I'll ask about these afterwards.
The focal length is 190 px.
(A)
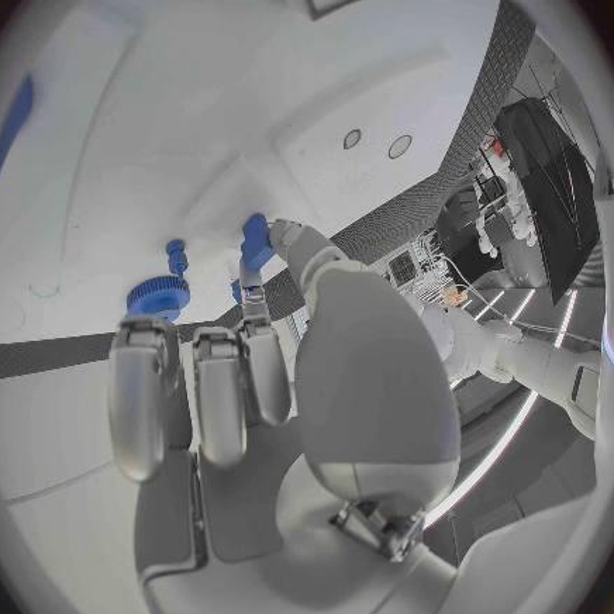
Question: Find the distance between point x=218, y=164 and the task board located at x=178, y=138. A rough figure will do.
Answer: 3 cm

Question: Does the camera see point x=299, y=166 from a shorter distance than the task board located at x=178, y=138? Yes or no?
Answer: no

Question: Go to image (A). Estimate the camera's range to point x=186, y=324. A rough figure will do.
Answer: 27 cm

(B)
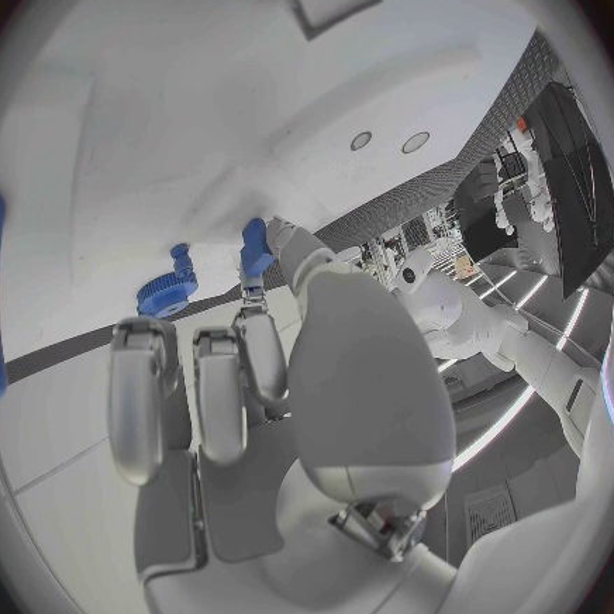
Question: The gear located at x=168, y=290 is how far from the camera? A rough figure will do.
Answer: 14 cm

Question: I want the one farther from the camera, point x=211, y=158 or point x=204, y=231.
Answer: point x=204, y=231

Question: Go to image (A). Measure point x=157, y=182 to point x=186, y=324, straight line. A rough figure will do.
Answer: 25 cm

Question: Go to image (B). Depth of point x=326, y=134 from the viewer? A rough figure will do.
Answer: 8 cm

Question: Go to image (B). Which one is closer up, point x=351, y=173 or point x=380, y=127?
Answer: point x=380, y=127

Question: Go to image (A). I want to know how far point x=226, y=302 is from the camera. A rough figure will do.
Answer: 27 cm

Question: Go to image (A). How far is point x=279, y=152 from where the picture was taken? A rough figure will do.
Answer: 9 cm

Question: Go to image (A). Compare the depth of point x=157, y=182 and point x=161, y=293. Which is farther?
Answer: point x=161, y=293

